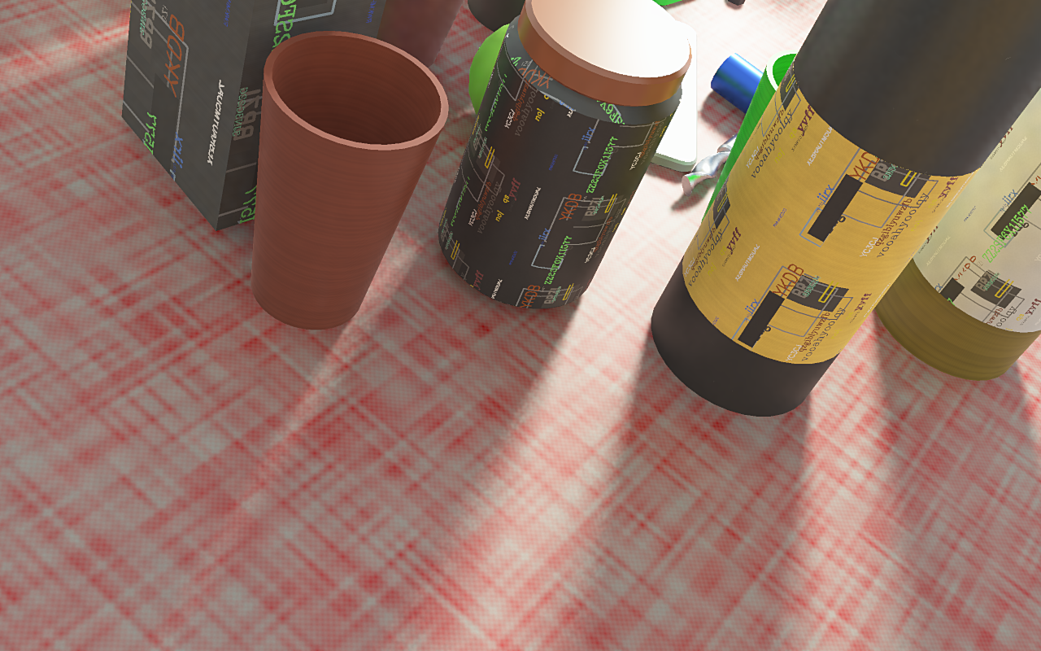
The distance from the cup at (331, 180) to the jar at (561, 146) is 10.2 centimeters.
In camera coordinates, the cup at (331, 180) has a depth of 44.4 centimeters.
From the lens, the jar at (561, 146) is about 49.0 centimeters away.
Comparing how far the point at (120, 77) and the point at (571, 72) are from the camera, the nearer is the point at (571, 72).
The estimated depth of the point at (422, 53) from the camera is 65.8 centimeters.
